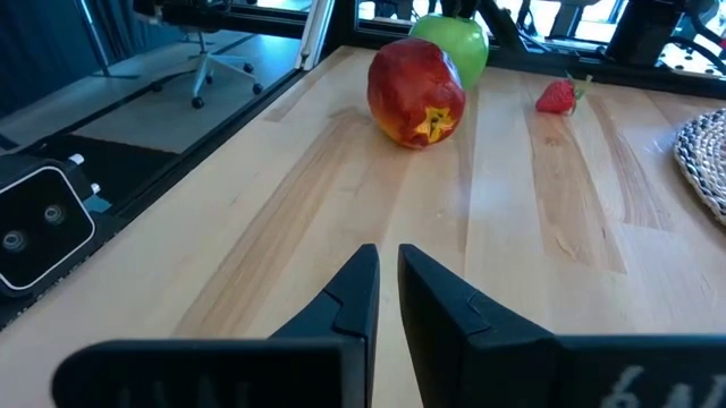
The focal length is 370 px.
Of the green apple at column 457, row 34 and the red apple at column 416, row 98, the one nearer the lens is the red apple.
